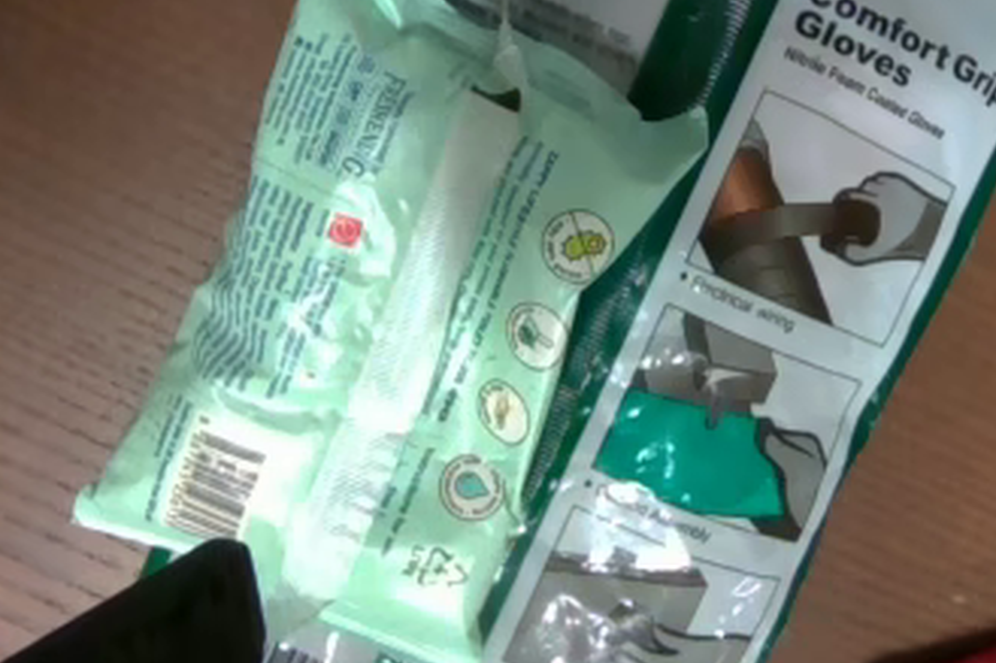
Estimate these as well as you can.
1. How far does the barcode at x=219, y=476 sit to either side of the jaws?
7.9 centimetres left
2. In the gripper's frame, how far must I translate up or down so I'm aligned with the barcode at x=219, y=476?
4.6 centimetres down
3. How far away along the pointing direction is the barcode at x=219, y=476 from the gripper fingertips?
7.4 centimetres
